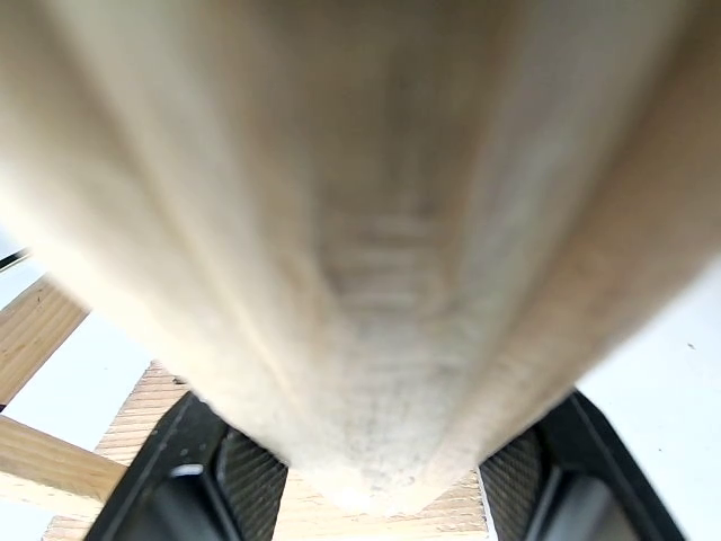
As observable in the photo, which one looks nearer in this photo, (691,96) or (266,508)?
(691,96)

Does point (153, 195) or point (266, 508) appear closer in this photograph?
point (153, 195)

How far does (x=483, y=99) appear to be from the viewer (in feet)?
0.104

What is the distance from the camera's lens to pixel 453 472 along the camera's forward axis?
7.2 centimetres

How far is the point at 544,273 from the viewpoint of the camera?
0.135 feet

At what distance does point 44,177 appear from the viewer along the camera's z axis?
3.5cm

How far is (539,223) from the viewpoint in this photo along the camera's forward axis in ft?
0.124

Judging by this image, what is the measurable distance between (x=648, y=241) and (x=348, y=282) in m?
0.036

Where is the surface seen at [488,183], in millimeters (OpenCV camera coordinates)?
(12, -11, 35)

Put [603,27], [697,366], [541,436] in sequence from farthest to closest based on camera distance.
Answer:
[697,366]
[541,436]
[603,27]

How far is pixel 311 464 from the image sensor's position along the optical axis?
0.069 meters

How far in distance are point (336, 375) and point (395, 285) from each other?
0.018m

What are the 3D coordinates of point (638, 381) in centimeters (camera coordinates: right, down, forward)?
(18.3, 6.1, 23.7)

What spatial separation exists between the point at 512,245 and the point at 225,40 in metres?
0.034

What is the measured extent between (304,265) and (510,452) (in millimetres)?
53

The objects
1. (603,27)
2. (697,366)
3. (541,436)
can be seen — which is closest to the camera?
(603,27)

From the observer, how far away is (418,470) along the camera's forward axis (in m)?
0.069

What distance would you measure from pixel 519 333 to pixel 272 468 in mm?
55

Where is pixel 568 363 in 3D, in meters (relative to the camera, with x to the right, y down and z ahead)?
(0.029, 0.010, 0.051)

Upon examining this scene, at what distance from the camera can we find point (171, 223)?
0.124ft

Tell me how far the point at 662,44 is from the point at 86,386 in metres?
0.378

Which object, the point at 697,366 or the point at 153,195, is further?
the point at 697,366

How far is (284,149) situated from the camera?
0.110ft
